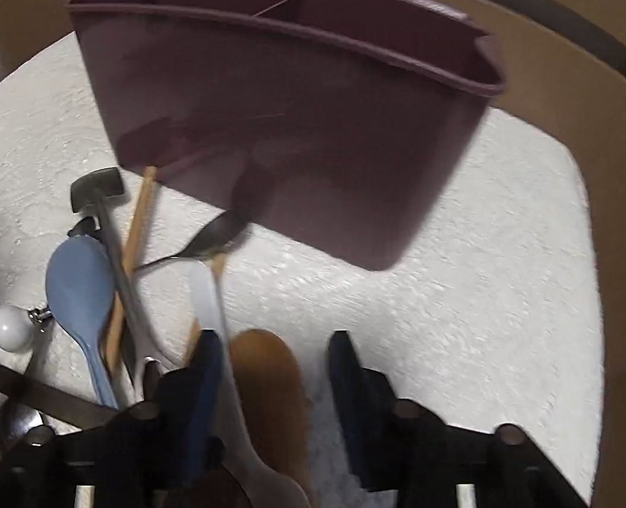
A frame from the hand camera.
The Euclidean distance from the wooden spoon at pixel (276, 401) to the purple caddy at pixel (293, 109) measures 4.2 inches.
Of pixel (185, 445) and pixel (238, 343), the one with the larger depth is pixel (238, 343).
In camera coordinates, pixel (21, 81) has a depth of 9.6 inches.
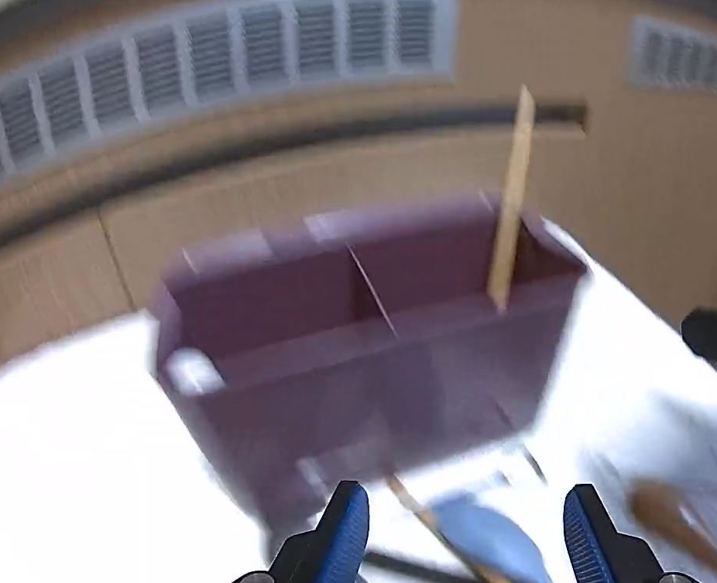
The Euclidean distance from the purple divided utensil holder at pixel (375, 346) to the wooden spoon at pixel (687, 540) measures 7.5 inches.
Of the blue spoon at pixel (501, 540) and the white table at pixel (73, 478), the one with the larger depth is the white table.
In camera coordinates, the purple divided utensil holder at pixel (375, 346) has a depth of 6.8 inches.
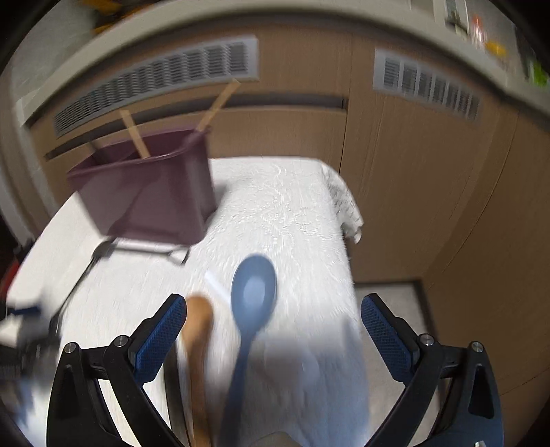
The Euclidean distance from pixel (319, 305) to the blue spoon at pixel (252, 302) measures 2.2 inches.
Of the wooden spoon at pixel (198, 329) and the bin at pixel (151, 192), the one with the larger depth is the bin.
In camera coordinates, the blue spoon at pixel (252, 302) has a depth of 6.0 inches.
